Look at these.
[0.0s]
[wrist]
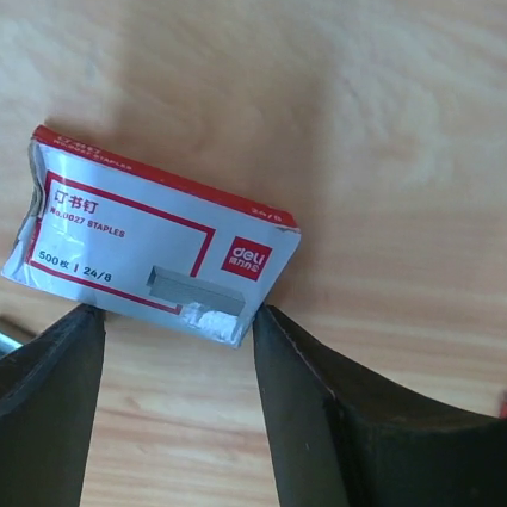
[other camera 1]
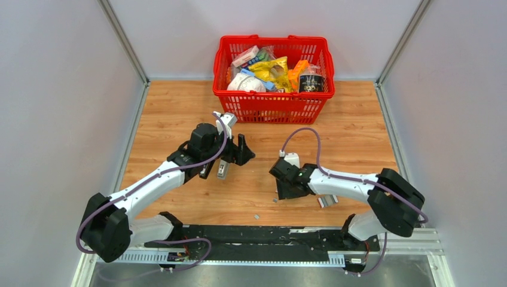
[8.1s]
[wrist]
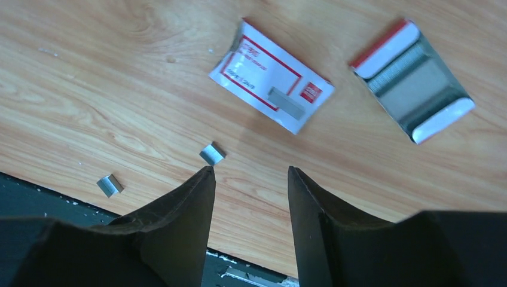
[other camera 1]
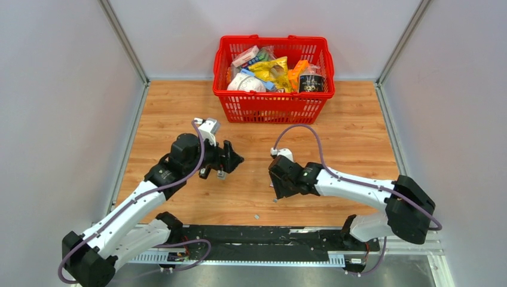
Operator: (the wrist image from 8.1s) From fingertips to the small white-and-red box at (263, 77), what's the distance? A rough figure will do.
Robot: I estimate 57 millimeters.
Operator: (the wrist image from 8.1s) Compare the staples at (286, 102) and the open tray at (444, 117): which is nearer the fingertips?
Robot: The staples is the closer one.
